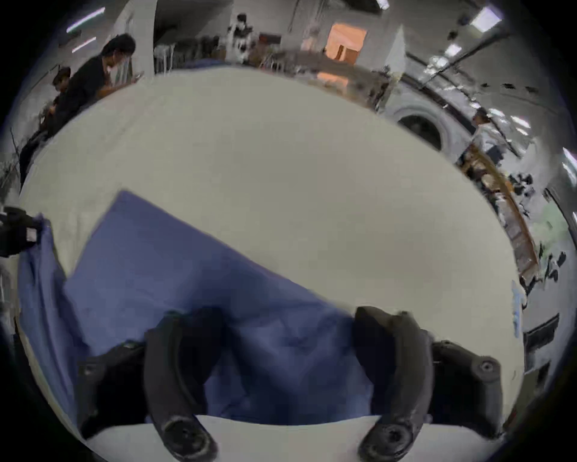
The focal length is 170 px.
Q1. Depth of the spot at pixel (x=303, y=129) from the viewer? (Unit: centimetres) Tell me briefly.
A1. The camera sees the spot at pixel (x=303, y=129) at a depth of 23.2 cm.

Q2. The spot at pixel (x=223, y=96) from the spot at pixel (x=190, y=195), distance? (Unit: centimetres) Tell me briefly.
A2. From the spot at pixel (x=223, y=96) to the spot at pixel (x=190, y=195) it is 30.7 cm.

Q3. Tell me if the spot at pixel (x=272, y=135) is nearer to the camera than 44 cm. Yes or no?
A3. Yes

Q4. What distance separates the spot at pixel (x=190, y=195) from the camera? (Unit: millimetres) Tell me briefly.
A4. The distance from the camera to the spot at pixel (x=190, y=195) is 128 mm.

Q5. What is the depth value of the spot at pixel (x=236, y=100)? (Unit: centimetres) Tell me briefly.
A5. Along the camera's viewing axis, the spot at pixel (x=236, y=100) is 27.1 cm out.

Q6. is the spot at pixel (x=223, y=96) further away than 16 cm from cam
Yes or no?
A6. Yes

